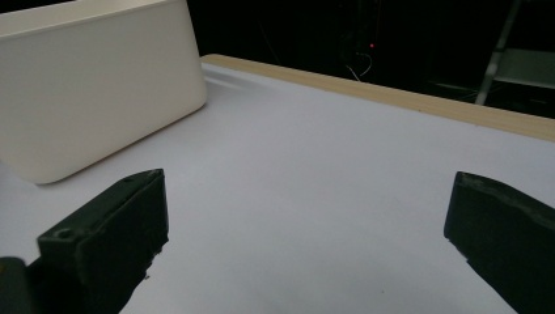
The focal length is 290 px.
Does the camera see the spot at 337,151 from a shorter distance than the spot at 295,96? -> yep
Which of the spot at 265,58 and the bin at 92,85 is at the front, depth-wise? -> bin at 92,85
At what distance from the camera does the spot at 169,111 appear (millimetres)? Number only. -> 371
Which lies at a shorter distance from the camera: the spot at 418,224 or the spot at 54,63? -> spot at 418,224
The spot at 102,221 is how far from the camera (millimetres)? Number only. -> 61
